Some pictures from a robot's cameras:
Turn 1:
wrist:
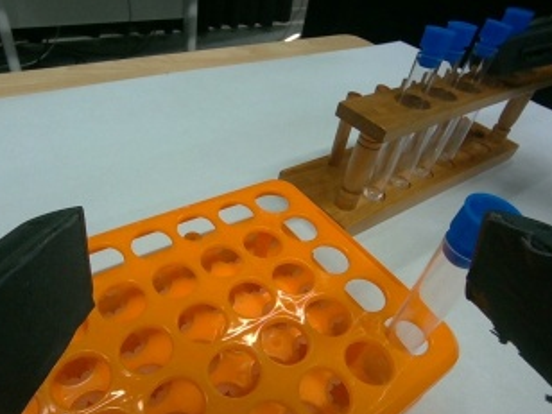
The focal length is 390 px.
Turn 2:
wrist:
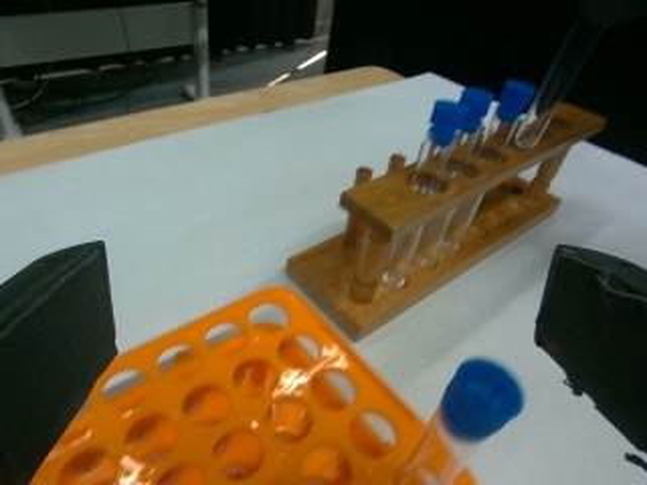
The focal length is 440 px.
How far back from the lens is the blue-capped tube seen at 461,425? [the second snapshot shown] 113 mm.
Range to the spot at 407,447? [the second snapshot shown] 164 mm.
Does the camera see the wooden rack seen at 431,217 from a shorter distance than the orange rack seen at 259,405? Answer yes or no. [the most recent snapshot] No.
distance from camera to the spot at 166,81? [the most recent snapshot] 2022 mm.
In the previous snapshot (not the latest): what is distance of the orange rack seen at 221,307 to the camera 150 mm.
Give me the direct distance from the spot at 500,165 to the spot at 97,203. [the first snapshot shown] 353 mm.
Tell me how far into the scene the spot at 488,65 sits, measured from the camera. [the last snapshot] 1137 mm.
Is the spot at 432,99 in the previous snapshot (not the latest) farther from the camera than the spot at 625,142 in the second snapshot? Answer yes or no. No.
